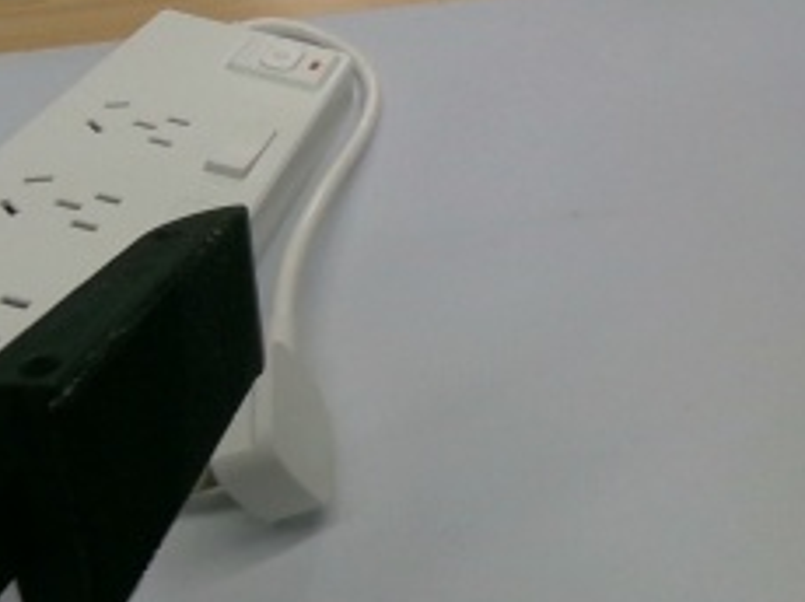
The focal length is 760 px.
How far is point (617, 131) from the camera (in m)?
0.363
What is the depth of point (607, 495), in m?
0.221
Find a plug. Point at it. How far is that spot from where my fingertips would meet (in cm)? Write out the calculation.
Where the fingertips would meet: at (573, 243), depth ≈ 11.4 cm
Plug: at (274, 456), depth ≈ 17.6 cm
Ahead = object depth - fingertip depth = 17.6 - 11.4 = 6.2 cm
Right of the fingertips ≈ -6.4 cm
Down from the fingertips ≈ 5.4 cm
Straight-line distance = √(ahead² + right² + down²) = √(6.2² + (-6.4)² + 5.4²) = 10.4 cm
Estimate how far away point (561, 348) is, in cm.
25.9
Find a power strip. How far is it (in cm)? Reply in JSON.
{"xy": [190, 131], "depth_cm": 26.7}
